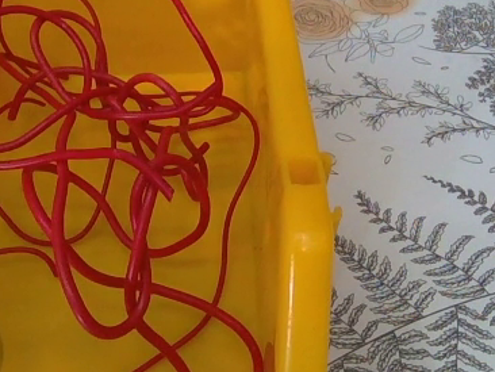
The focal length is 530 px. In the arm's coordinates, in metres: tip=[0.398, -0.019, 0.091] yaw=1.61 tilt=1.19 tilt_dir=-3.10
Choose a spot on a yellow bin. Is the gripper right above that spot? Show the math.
Yellow bin: at (294, 140)
Going straight down, the gripper lands at: (262, 365)
Gap right in the picture ≈ 0.008 m
Gap up in the picture ≈ 0.041 m
Picture right, in the arm's axes = (cos(yaw), sin(yaw)) = (cos(1.61), sin(1.61)) = (-0.039, 0.999)
Picture up, in the arm's axes = (-sin(yaw), cos(yaw)) = (-0.999, -0.039)
Move = gap right × picture right + gap up × picture up = 0.008 × (-0.039, 0.999) + 0.041 × (-0.999, -0.039) = (-0.041, 0.006) m
Goal = tip + move = (0.398, -0.019) + (-0.041, 0.006) = (0.357, -0.013) m
Distance to move = √((-0.041)² + 0.006²) = 0.041 m
Lined up (within 0.02 m)? 0.041 ≥ 0.02, so no
